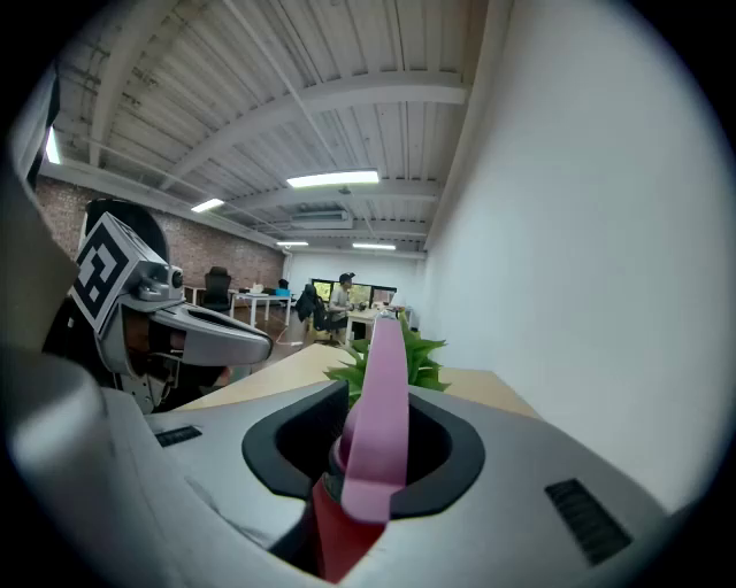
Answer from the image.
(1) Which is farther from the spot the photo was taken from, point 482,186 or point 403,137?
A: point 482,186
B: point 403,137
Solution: B
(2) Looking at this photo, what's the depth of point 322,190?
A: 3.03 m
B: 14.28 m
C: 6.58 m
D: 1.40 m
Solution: A
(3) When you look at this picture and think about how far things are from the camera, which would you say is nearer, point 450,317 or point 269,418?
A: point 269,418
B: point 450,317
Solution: A
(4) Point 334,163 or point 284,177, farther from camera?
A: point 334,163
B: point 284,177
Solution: B
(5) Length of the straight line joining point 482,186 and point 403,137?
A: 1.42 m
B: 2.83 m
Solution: A
